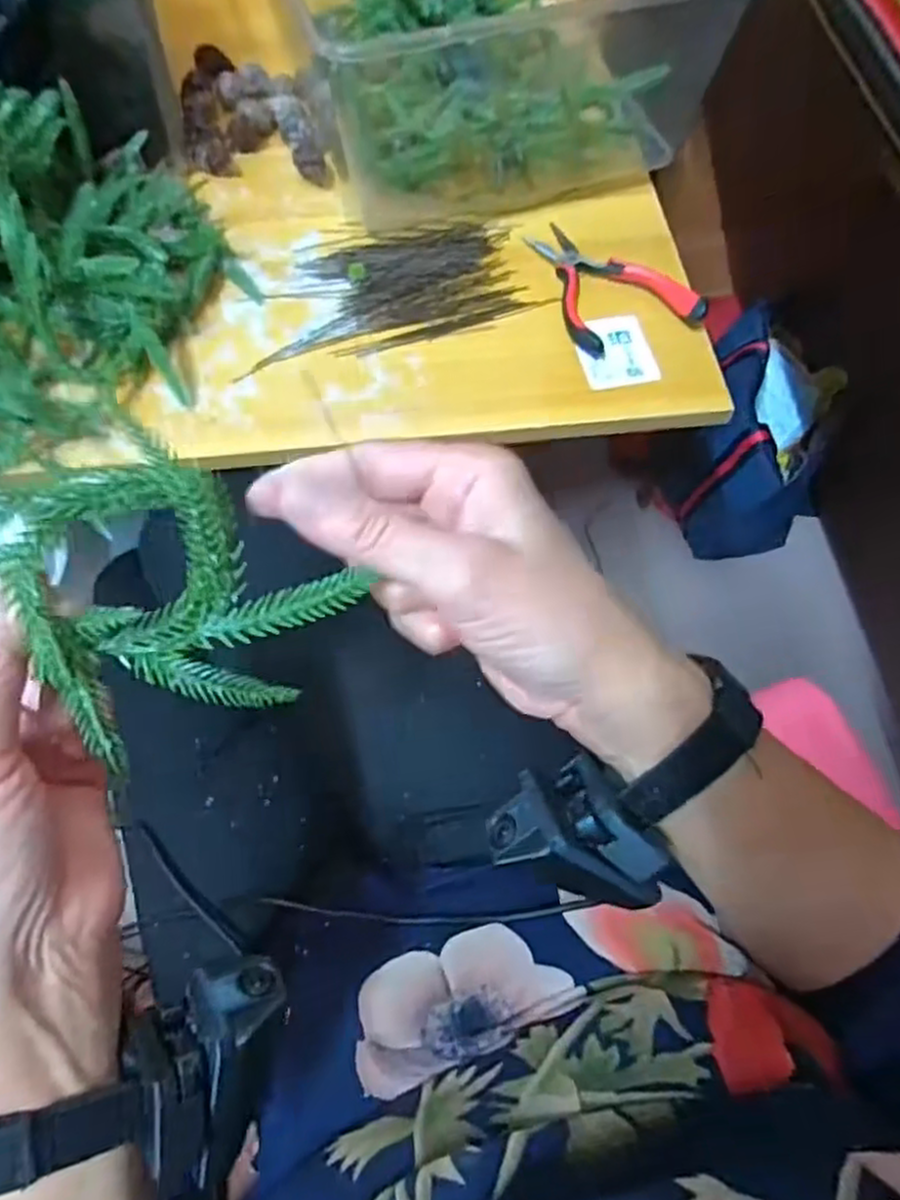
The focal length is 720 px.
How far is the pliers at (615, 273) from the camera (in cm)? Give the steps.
Edges: (524, 240), (703, 320)
True span parallel to the image plane ≈ 13.9 cm
Apparent span = √((703 - 524)² + (320 - 240)²) = 196 px
Distance = focal length × true span / apparent span = 720 × 13.9 / 196 = 51.1 cm
